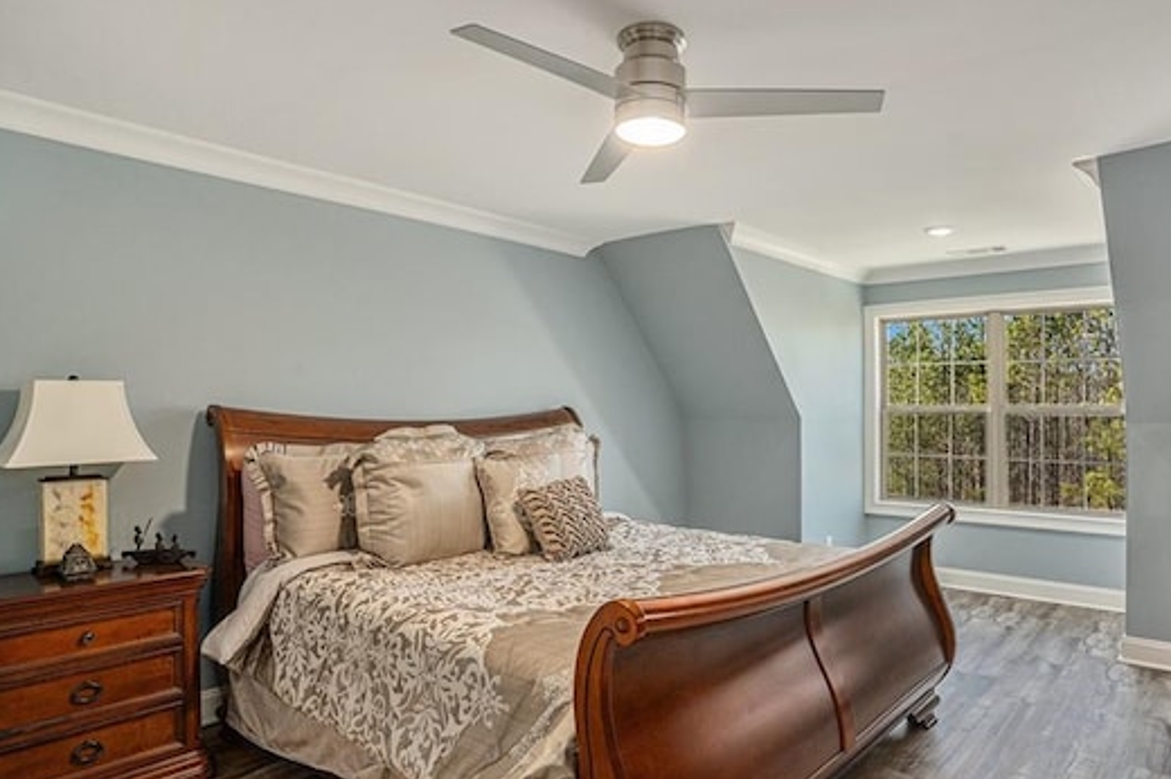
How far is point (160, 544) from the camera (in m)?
2.750
